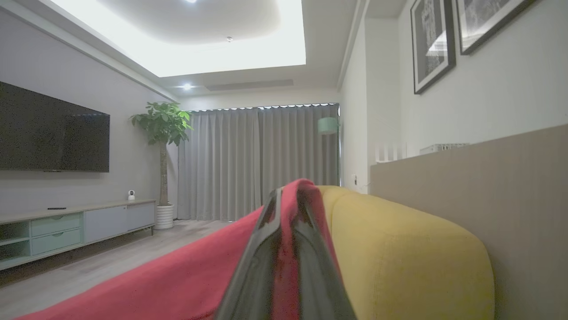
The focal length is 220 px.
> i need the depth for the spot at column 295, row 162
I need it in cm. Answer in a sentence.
From the viewpoint of this photo, the spot at column 295, row 162 is 389cm away.
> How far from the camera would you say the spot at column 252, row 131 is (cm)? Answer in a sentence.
The distance from the camera to the spot at column 252, row 131 is 400cm.
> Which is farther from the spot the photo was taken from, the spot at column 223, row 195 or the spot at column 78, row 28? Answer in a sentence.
Of the spot at column 223, row 195 and the spot at column 78, row 28, the camera is farther from the spot at column 223, row 195.
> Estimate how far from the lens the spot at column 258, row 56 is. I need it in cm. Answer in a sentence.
From the lens, the spot at column 258, row 56 is about 303cm away.
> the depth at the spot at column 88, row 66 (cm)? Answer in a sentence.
Along the camera's viewing axis, the spot at column 88, row 66 is 246cm out.
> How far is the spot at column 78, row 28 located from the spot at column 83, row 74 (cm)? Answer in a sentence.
A string stretched from the spot at column 78, row 28 to the spot at column 83, row 74 would measure 47cm.
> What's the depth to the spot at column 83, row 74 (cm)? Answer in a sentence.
In this image, the depth of the spot at column 83, row 74 is roughly 240cm.
